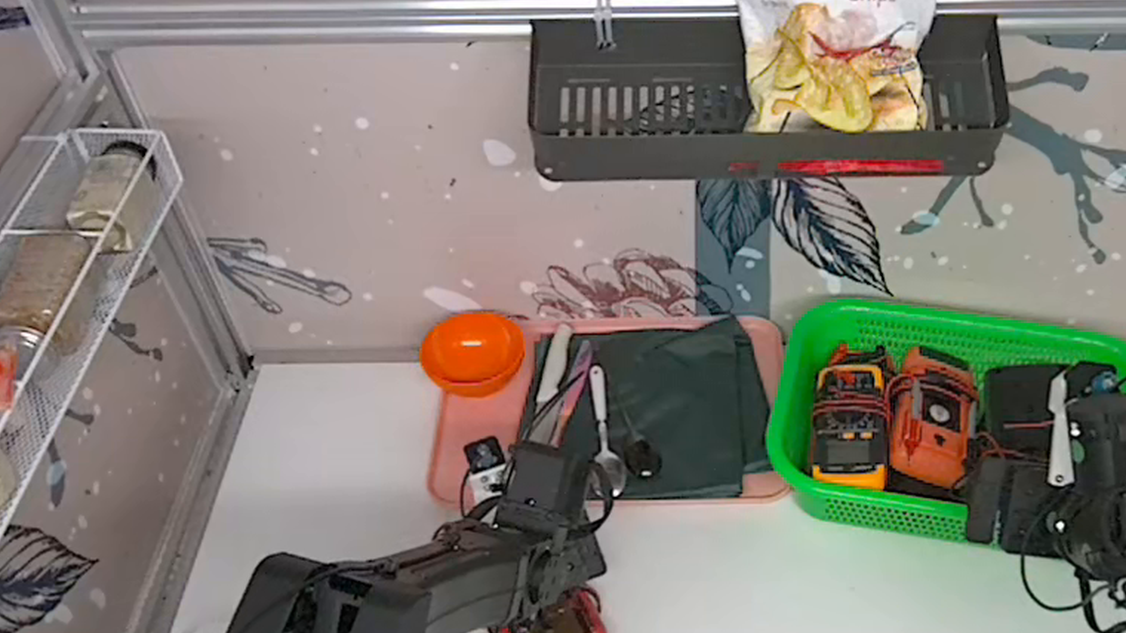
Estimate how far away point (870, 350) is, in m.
1.149
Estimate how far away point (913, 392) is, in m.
1.076
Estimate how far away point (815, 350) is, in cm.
114.1
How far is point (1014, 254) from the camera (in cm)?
120.4
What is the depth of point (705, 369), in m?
1.208
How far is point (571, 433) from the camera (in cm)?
115.0
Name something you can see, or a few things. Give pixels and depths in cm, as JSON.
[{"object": "orange bowl", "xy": [465, 355], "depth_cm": 117.2}]
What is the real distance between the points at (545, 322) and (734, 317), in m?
0.217
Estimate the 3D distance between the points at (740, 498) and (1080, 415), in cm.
44.6
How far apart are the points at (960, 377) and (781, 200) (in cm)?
26.7
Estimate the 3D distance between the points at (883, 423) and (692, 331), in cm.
27.2
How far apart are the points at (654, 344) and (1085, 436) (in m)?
0.622
